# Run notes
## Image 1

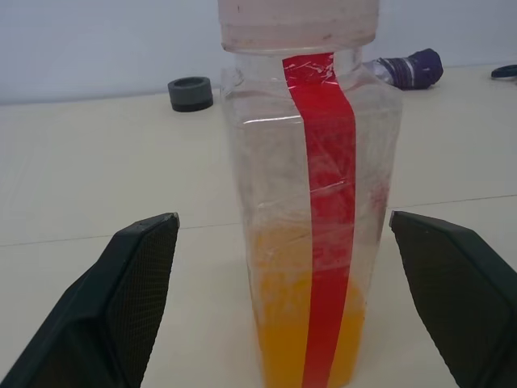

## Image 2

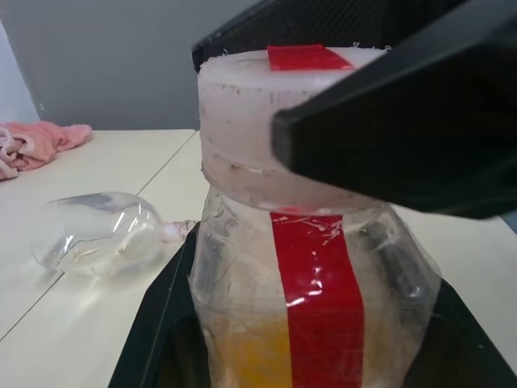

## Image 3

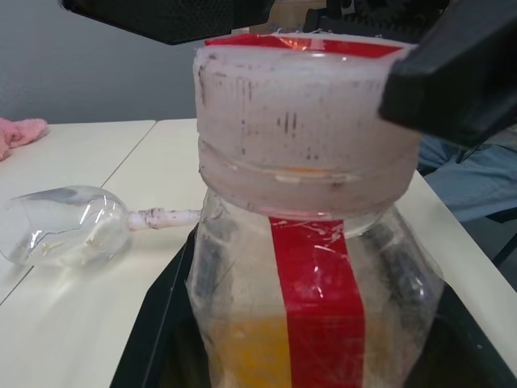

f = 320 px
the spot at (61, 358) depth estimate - 20.6 cm.
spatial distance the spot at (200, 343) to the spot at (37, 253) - 26.7 cm.
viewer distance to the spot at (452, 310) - 6.4 cm.
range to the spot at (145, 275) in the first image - 7.3 cm.
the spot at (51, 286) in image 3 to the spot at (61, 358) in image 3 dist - 7.5 cm.
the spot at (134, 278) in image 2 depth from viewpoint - 26.2 cm.
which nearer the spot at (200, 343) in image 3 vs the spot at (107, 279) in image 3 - The spot at (200, 343) in image 3.
